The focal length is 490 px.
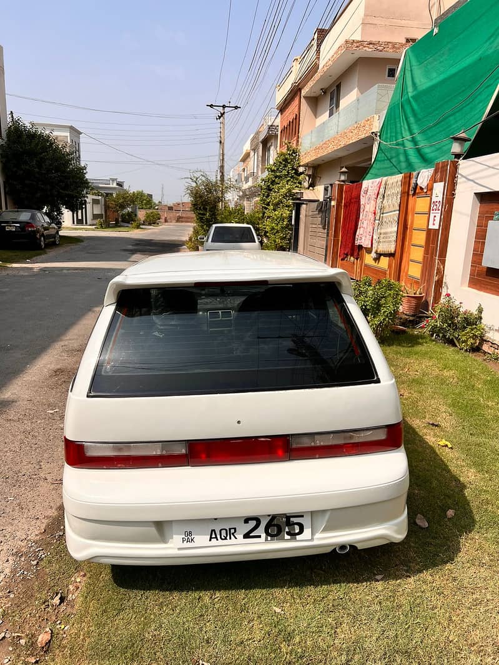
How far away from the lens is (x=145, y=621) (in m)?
2.28

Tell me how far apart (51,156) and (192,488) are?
2667 centimetres

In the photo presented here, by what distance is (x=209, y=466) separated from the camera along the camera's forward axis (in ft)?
7.38

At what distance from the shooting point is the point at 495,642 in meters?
2.19

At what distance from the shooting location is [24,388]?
532 centimetres

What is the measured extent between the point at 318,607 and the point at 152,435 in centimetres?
118

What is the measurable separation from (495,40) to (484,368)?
530 cm

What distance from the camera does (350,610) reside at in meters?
2.35

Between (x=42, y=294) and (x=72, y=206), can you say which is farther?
(x=72, y=206)

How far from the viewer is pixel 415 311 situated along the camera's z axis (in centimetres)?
768

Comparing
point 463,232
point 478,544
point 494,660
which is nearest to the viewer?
point 494,660

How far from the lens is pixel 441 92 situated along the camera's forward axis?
8875mm

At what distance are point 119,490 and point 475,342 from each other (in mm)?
5449

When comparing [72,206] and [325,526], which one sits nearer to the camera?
[325,526]

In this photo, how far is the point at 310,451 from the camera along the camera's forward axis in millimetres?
2297

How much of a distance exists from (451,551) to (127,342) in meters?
2.15

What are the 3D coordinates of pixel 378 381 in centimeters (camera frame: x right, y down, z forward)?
(62, 24, 235)

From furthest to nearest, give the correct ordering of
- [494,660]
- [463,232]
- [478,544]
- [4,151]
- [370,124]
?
1. [4,151]
2. [370,124]
3. [463,232]
4. [478,544]
5. [494,660]

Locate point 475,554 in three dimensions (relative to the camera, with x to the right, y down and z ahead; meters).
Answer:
(1.27, 1.25, 2.74)

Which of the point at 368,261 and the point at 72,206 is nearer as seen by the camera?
the point at 368,261

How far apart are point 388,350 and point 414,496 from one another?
11.3 ft

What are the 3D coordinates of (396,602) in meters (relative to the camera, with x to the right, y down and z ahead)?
(0.72, 1.33, 2.39)

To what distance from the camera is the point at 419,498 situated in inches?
128
